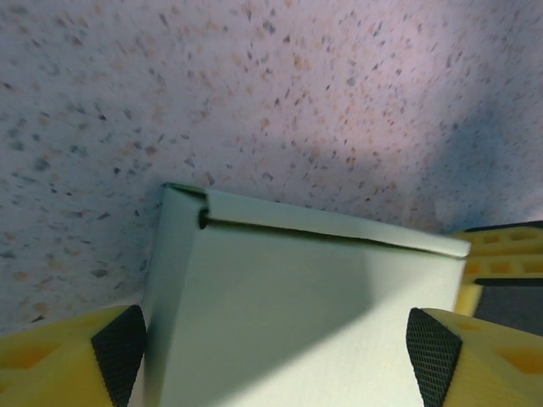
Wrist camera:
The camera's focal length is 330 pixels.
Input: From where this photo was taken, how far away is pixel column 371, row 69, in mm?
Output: 138 mm, roughly.
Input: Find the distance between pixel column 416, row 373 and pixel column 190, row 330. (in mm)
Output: Looks like 62 mm.
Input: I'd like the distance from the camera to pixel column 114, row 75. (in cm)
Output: Estimated at 9.4 cm.
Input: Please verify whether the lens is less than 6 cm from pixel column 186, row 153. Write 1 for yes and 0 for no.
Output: 0
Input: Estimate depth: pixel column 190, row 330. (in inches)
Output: The depth is 3.0 in.
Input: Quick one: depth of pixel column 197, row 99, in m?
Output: Estimated at 0.107 m.
